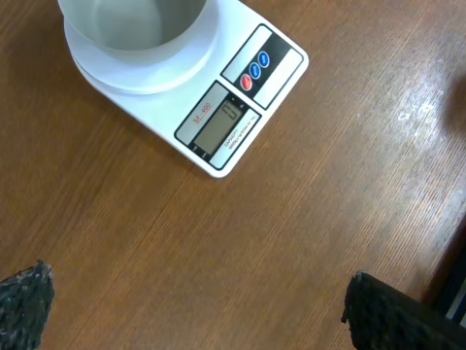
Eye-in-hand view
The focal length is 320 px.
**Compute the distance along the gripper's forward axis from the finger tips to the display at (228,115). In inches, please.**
Around 8.7 in.

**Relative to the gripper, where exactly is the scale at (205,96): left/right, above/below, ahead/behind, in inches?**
0.0 in right, 0.3 in up, 9.0 in forward.

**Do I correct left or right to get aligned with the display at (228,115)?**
Right.

